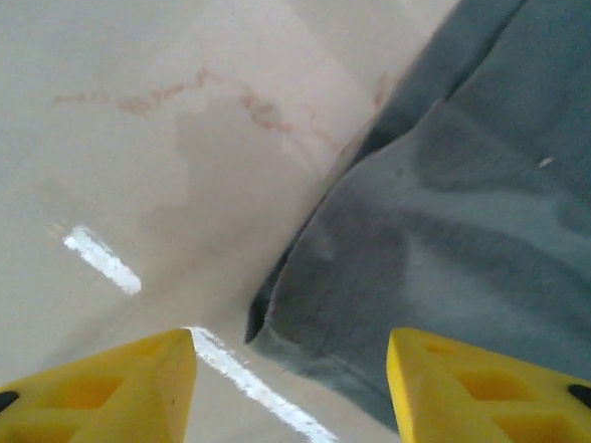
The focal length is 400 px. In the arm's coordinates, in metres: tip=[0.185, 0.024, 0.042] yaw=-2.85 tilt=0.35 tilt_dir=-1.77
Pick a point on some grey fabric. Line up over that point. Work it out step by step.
Grey fabric: at (461, 231)
Where the gripper would land: (275, 303)
Offset right in the picture ≈ 0.060 m
Offset up in the picture ≈ 0.020 m
Picture right, in the arm's axes = (cos(yaw), sin(yaw)) = (cos(-2.85), sin(-2.85)) = (-0.958, -0.287)
Picture up, in the arm's axes = (-sin(yaw), cos(yaw)) = (0.287, -0.958)
Move = offset right × picture right + offset up × picture up = 0.060 × (-0.958, -0.287) + 0.020 × (0.287, -0.958) = (-0.052, -0.036) m
Goal = tip + move = (0.185, 0.024) + (-0.052, -0.036) = (0.133, -0.012) m
Length of the move = √((-0.052)² + (-0.036)²) = 0.063 m
Lined up before the move (within 0.02 m)? 0.063 ≥ 0.02, so no
